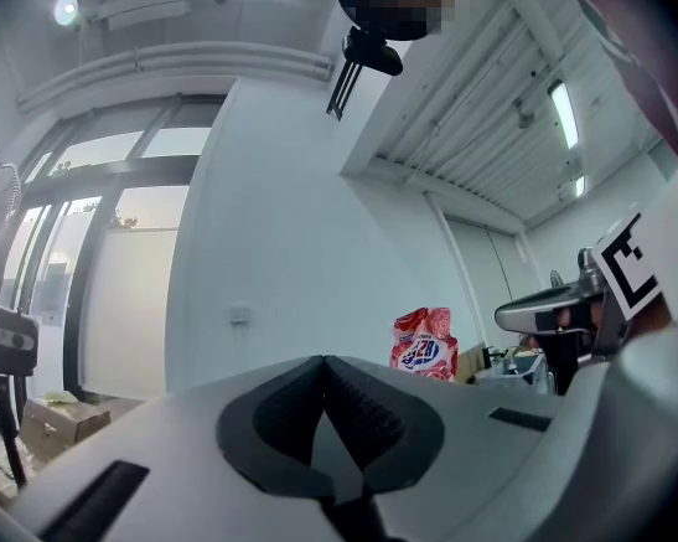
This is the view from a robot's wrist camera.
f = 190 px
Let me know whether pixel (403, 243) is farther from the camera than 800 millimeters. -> yes
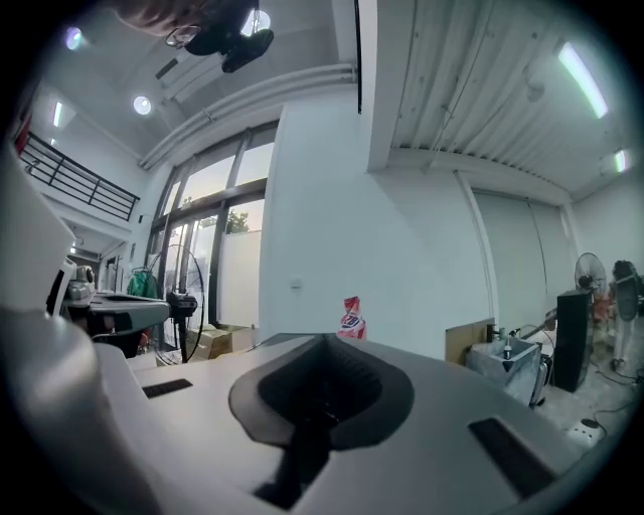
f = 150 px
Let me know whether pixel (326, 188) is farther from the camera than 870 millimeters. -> yes
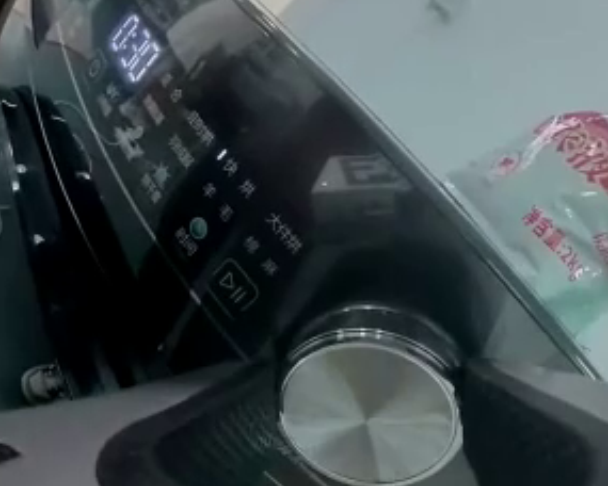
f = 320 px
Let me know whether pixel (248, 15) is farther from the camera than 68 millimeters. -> yes
